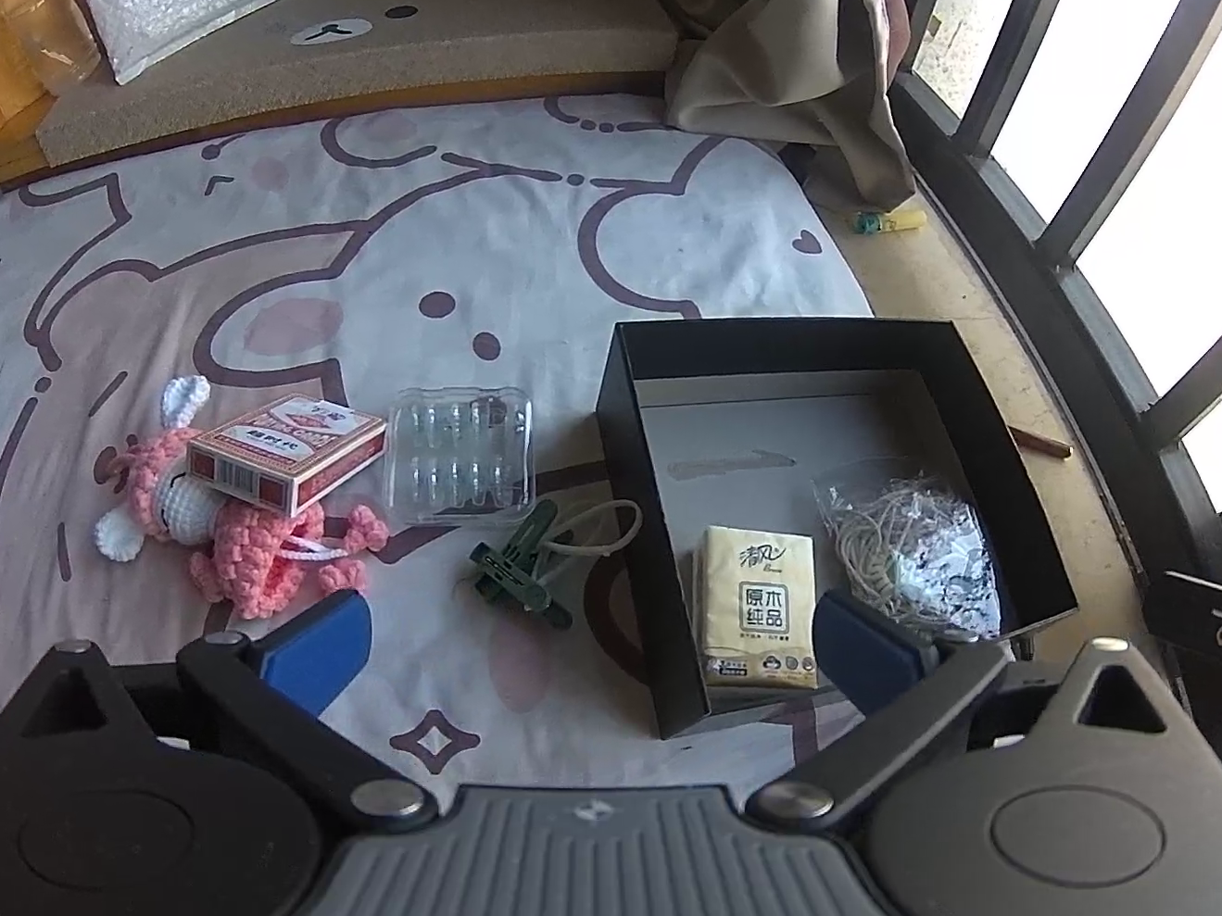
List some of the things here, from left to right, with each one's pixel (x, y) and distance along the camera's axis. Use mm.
- pink crochet doll: [259, 558]; 261 mm
- red playing card box: [284, 456]; 267 mm
- clear plastic tray: [455, 456]; 327 mm
- green plastic clip: [507, 575]; 287 mm
- black box: [702, 423]; 364 mm
- beige tissue pack: [755, 590]; 289 mm
- clear plastic bag: [908, 546]; 309 mm

